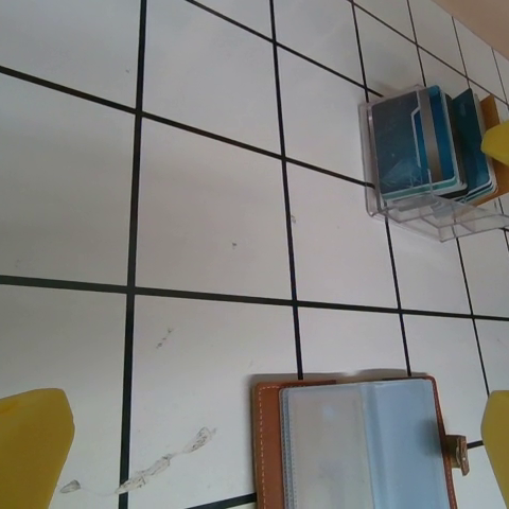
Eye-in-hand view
> In the camera image, does the credit cards at (427, 147) fail to be on the gripper's right? Return JSON.
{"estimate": "no"}
> In photo terms, if a rope tied to the credit cards at (427, 147) is pulled leftwards, does the credit cards at (427, 147) move away from the centre or toward the centre? Return JSON.
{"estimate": "toward the centre"}
